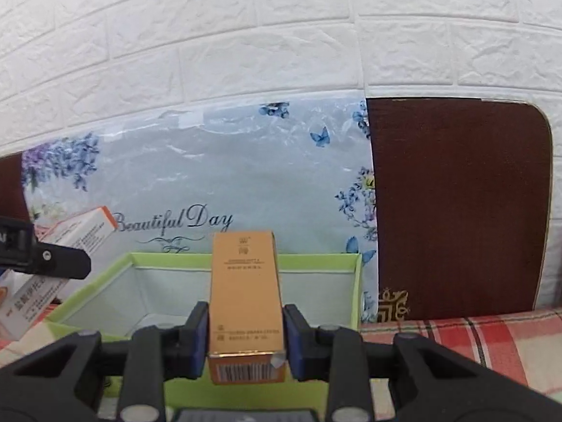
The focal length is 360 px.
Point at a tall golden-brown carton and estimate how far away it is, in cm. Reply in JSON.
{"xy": [246, 296], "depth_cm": 13.4}
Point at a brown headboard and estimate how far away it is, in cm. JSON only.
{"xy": [457, 210], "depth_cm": 32.3}
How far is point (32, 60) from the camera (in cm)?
43.4
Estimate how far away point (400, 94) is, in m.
0.328
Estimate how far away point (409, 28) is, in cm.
30.2
